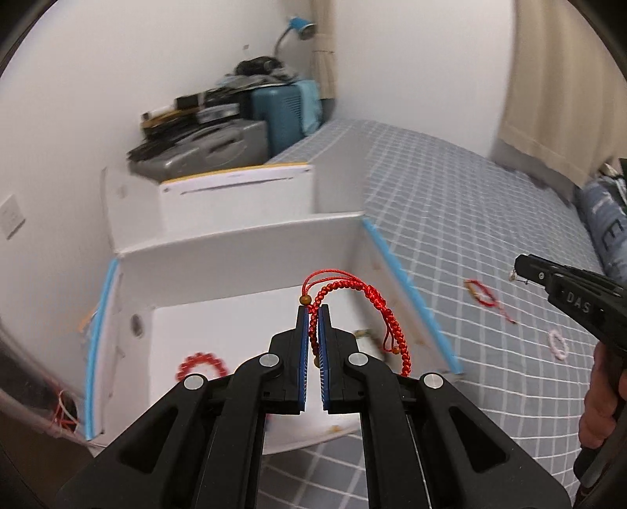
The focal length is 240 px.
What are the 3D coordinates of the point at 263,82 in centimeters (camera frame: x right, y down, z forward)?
(-19.0, -68.7, 74.8)

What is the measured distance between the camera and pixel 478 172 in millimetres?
793

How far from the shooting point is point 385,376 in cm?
6.6

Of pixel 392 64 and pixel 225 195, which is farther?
pixel 392 64

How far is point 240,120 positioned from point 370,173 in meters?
0.505

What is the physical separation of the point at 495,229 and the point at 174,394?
77.6cm

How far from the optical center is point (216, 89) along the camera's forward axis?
68.7cm

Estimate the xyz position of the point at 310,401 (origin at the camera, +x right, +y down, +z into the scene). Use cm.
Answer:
(-0.1, 17.1, 25.0)

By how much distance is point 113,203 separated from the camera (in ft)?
0.785

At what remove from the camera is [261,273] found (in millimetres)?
334

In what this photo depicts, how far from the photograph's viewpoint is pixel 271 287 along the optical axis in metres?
0.360

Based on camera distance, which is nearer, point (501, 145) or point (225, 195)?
point (225, 195)

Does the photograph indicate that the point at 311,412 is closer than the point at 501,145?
Yes

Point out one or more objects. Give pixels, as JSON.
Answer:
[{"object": "red braided cord bracelet", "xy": [371, 295]}]

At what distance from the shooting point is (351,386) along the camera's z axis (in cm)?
6.7

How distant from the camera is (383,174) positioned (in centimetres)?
73.1

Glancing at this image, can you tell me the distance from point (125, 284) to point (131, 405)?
0.508ft

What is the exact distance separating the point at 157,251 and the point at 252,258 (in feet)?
0.414
